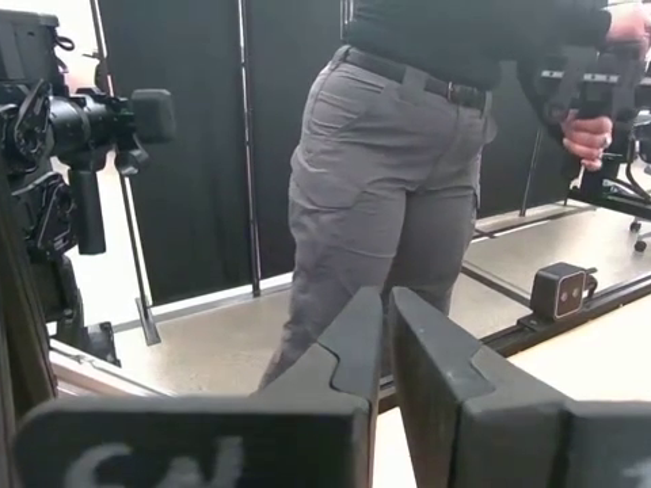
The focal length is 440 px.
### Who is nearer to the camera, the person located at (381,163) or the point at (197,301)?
The person located at (381,163)

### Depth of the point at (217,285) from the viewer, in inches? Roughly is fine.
Approx. 67 in

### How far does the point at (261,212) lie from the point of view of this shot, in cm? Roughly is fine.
Approx. 165 cm

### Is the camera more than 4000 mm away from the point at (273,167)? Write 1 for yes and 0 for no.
0

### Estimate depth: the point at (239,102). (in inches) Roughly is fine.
Approx. 58 in

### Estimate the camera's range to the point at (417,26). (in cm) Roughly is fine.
Approx. 55 cm

